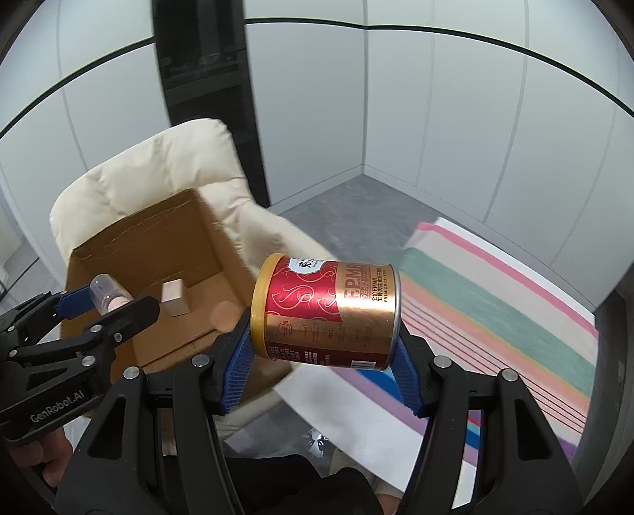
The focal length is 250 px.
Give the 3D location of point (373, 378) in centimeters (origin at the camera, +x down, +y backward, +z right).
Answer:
(17.7, -32.2, 8.2)

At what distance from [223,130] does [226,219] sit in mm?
218

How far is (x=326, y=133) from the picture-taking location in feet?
4.133

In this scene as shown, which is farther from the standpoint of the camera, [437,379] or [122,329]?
[122,329]

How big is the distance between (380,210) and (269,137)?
720 millimetres

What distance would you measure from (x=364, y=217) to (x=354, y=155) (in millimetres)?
493

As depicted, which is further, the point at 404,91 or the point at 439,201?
the point at 439,201

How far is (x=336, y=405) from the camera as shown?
298 millimetres

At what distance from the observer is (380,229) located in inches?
48.95

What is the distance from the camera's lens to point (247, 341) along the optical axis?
96mm

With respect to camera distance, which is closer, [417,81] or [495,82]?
[495,82]

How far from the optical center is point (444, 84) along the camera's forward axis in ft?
2.843

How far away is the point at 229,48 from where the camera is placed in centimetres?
66.6

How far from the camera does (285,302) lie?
0.328 ft

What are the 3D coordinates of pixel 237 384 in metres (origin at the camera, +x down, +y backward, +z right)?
(0.048, -0.080, -0.029)

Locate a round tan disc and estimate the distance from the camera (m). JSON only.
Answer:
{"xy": [223, 315], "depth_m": 0.424}

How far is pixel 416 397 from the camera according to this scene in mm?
66

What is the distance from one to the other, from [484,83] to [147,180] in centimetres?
132.2

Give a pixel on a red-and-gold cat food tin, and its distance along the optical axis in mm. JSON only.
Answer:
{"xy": [330, 313], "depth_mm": 97}
